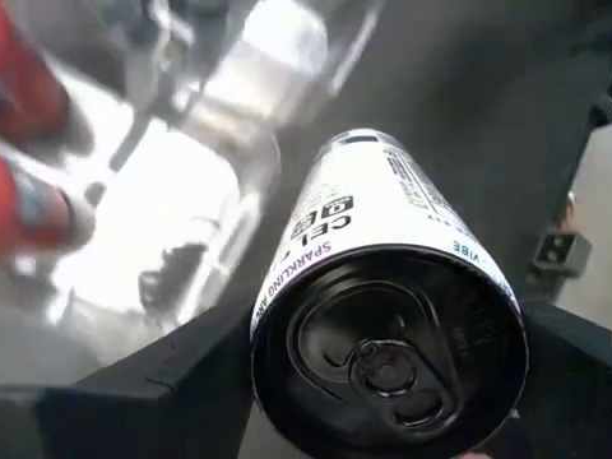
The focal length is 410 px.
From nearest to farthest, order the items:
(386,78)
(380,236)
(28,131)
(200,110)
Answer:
(380,236) → (28,131) → (200,110) → (386,78)

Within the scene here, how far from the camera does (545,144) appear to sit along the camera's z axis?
0.453m

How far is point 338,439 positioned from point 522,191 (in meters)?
0.438

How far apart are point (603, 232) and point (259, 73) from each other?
190.7cm

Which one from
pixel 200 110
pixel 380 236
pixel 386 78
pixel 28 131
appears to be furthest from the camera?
pixel 386 78

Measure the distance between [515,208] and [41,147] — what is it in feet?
1.452

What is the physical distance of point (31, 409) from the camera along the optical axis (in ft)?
0.118

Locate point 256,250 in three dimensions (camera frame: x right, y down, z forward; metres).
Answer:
(-0.041, 0.018, 0.360)

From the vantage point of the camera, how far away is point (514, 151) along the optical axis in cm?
44.0

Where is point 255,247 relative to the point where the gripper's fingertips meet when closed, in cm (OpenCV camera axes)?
(-6.3, -0.4, 25.2)

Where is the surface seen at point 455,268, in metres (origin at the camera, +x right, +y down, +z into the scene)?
(0.027, 0.007, 0.072)

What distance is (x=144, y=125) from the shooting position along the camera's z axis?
34.1 centimetres

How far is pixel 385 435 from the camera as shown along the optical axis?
0.079m

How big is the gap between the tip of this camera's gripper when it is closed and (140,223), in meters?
0.274

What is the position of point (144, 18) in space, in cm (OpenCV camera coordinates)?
(-12.8, -17.0, 34.5)

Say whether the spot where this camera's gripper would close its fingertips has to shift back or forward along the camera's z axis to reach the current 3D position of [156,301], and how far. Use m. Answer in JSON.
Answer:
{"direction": "forward", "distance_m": 0.229}

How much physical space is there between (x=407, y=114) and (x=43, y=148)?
0.310 meters

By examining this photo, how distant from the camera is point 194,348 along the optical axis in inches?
2.78

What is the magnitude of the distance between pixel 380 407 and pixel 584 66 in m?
0.571

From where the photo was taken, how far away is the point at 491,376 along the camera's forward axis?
3.03 inches

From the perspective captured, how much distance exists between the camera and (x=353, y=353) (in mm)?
75

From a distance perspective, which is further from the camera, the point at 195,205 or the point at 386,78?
the point at 386,78

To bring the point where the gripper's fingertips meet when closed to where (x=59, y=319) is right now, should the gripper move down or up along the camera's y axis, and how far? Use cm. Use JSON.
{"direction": "down", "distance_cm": 4.6}

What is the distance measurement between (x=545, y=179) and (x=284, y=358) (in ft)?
1.547

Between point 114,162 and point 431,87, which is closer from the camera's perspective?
point 114,162

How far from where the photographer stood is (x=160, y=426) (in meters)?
0.055

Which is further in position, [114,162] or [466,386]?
[114,162]
